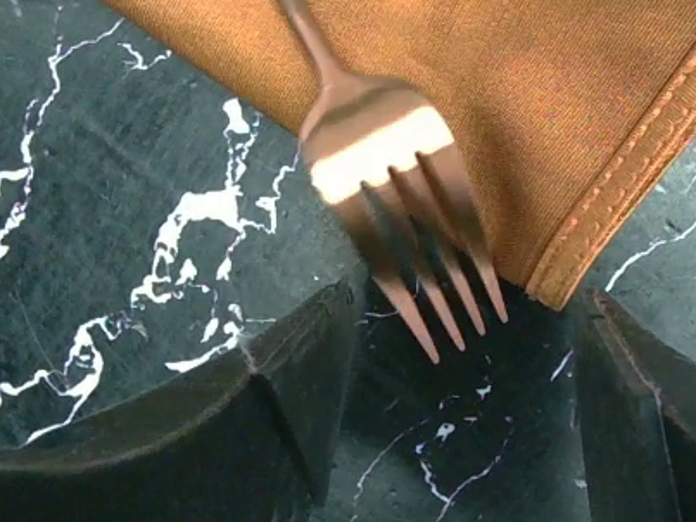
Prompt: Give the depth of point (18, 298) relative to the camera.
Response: roughly 0.191 metres

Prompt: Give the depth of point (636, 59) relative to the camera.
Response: roughly 0.128 metres

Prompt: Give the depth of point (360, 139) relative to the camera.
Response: roughly 0.147 metres

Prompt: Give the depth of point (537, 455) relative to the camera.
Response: roughly 0.170 metres

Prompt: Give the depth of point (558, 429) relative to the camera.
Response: roughly 0.168 metres

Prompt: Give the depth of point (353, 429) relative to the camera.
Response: roughly 0.179 metres

